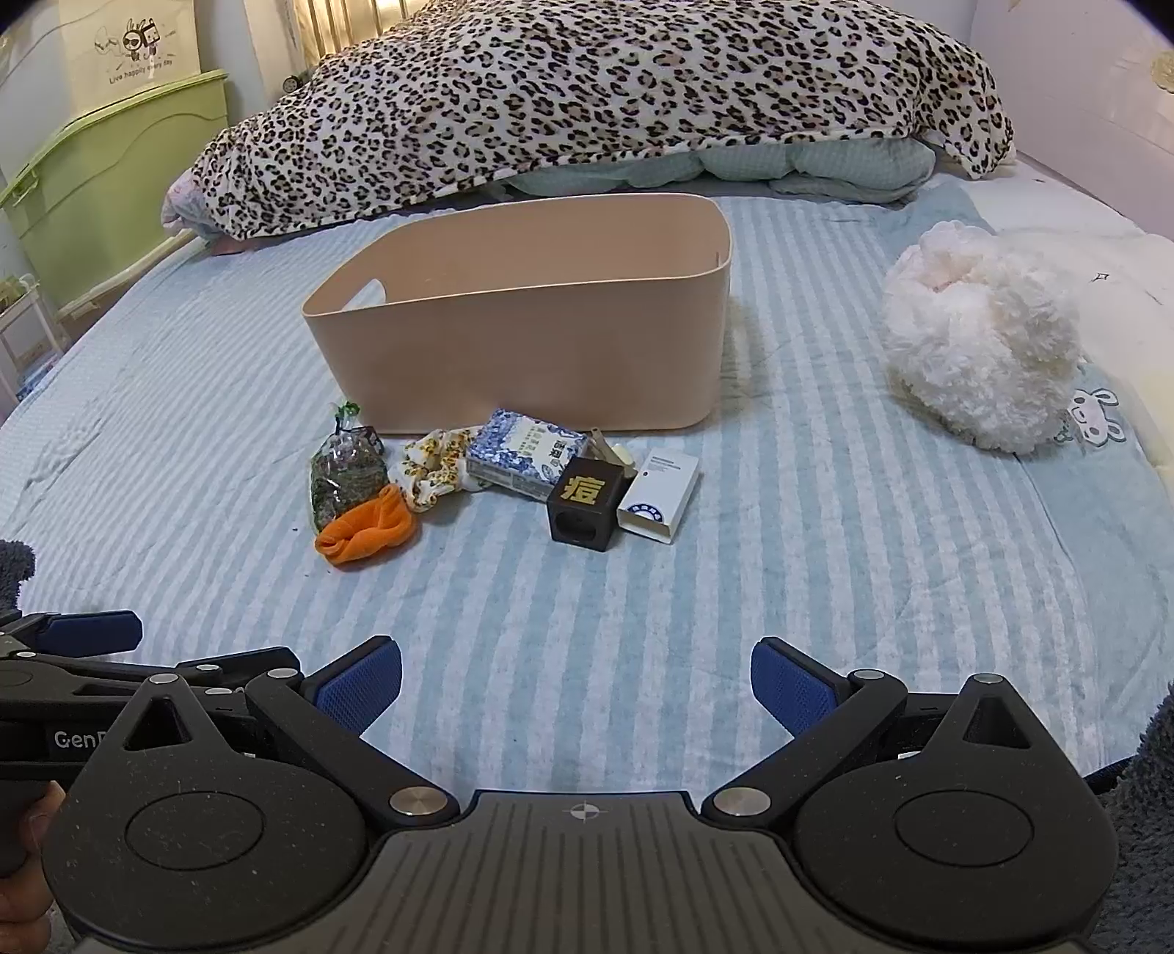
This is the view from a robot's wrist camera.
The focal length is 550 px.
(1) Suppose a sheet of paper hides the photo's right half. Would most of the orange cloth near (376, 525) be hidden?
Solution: no
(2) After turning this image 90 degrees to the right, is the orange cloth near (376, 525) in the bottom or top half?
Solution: top
